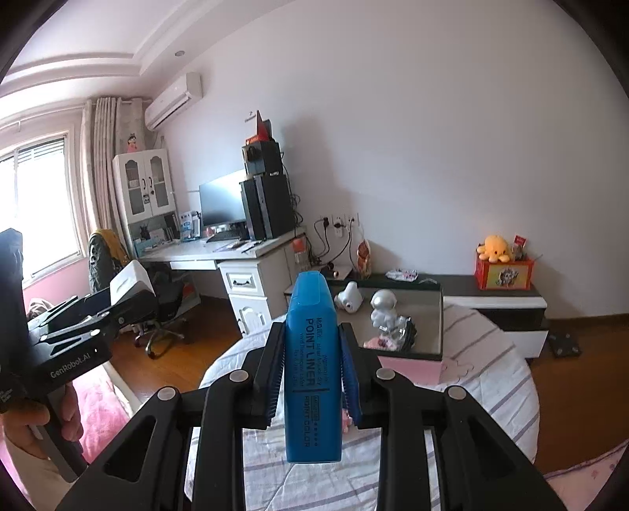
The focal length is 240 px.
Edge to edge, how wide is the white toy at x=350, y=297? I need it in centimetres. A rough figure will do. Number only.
6
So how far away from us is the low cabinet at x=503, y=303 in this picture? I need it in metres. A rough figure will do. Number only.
0.86
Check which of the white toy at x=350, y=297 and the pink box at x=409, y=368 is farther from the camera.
white toy
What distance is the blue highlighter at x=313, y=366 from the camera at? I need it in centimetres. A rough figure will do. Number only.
9
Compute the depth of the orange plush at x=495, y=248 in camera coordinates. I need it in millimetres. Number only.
933
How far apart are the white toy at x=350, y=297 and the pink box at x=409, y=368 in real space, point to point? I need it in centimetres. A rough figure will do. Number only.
23
